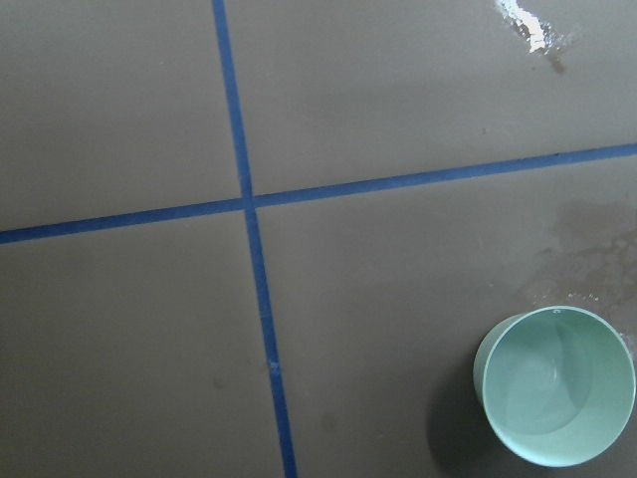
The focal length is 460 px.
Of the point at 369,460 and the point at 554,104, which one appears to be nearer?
the point at 369,460

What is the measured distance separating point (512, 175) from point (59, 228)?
36.7 cm

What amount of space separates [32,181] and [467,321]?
14.26 inches

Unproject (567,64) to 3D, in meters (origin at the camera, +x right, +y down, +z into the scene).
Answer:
(0.214, -0.153, 0.397)

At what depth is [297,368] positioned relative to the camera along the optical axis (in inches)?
14.48

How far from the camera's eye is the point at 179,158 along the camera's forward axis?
36.7 centimetres

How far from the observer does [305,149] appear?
0.38 metres

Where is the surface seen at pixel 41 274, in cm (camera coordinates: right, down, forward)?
(-21.3, 2.5, 35.5)

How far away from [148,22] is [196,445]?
13.25 inches

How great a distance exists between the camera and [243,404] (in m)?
0.36

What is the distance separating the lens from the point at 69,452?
0.35m

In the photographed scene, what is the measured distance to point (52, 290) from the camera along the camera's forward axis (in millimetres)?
355

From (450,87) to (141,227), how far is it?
10.89 inches

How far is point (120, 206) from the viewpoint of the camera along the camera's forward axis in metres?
0.36

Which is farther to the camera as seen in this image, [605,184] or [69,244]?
[605,184]

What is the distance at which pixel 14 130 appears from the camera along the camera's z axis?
1.174 feet

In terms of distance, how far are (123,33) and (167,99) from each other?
63 mm

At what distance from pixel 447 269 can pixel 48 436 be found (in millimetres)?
337

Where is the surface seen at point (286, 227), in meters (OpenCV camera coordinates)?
(-0.026, -0.011, 0.372)

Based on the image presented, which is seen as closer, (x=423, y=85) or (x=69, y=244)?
(x=69, y=244)

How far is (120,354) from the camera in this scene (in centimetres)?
35.7
